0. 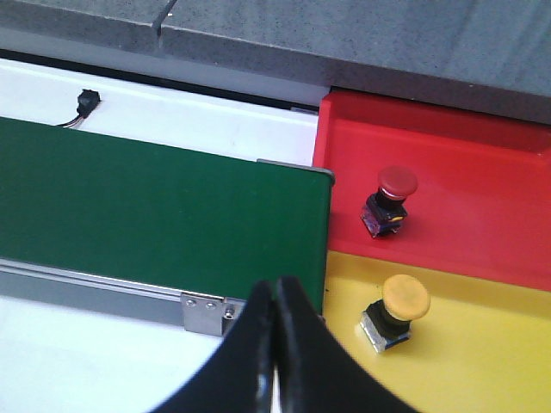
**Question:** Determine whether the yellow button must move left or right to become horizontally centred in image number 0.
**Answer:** left

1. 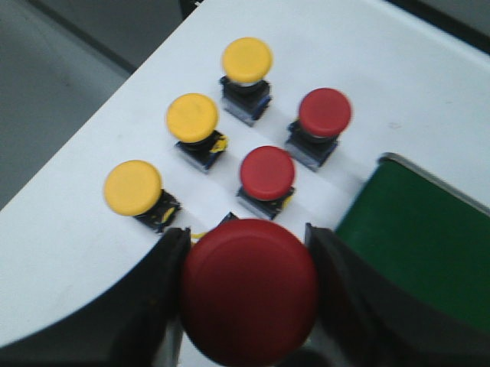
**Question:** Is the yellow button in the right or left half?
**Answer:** left

